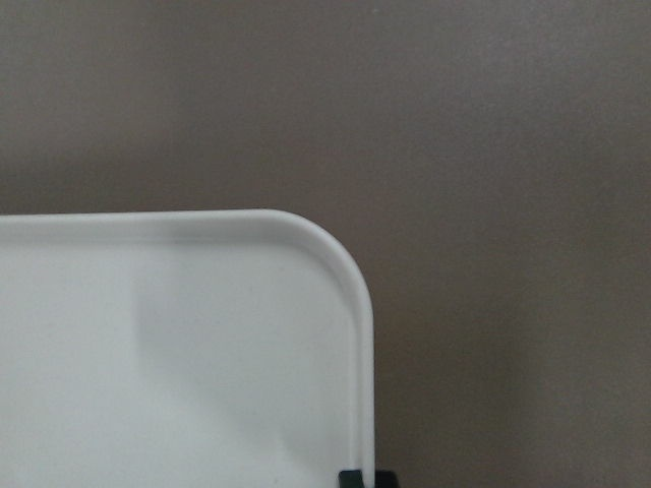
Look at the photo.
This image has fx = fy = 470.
Query: Please tell me the depth of the spot at (608, 173) as seen from the camera. [m] Roughly is fine.
Result: Approx. 0.20 m.
Query: Give the depth of the spot at (244, 343) relative to the camera. [m] Roughly is fine.
Result: Approx. 0.19 m.
Query: Compare the depth of the spot at (142, 19) and the spot at (500, 161). Which is farther?
Result: The spot at (142, 19).
Query: From the camera's point of view, is the spot at (600, 285) more than 0.3 m away? (Y/N)
Result: N.
Query: From this vantage point, how far off is the spot at (404, 188)? [m] Roughly is fine.
Result: Approx. 0.22 m.
